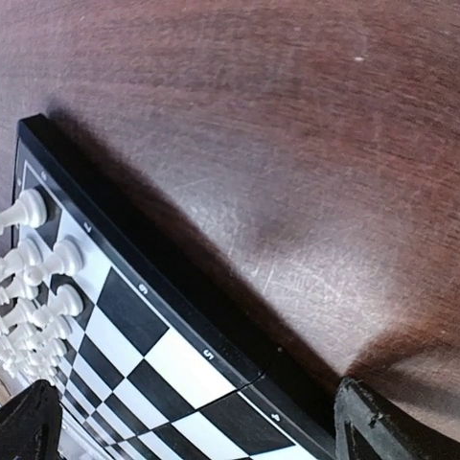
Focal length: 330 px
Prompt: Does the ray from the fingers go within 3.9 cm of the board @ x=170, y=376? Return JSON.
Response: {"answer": true}

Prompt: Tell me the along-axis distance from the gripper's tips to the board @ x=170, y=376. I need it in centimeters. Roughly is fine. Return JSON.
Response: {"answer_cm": 3}

